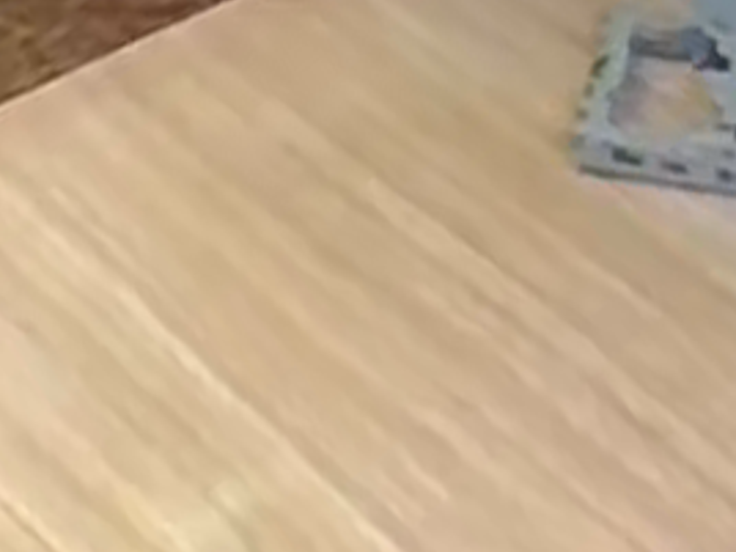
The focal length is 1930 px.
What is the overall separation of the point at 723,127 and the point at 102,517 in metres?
0.42

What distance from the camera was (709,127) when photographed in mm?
1116

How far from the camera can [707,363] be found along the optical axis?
100.9 centimetres

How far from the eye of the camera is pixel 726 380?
1001 millimetres

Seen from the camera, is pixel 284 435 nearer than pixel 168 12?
Yes

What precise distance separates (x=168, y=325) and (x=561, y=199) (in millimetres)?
230

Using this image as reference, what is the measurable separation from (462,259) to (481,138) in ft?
0.31

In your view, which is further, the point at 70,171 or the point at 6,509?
the point at 70,171

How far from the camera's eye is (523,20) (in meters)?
1.21

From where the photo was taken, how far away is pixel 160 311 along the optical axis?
106.7cm

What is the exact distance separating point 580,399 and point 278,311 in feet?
0.57

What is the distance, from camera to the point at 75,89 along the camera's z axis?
1.19 metres

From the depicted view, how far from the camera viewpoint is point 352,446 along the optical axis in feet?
3.29

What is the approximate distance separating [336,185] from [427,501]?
0.721 ft

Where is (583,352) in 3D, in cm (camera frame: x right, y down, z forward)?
(11.4, 4.1, 102.3)

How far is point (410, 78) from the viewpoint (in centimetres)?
117.5

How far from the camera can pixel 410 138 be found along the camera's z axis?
113.8 centimetres

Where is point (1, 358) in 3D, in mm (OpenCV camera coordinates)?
(-190, 44, 1048)

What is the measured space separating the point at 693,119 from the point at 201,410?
1.103ft

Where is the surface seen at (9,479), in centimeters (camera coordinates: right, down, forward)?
(-17.7, 10.2, 99.3)
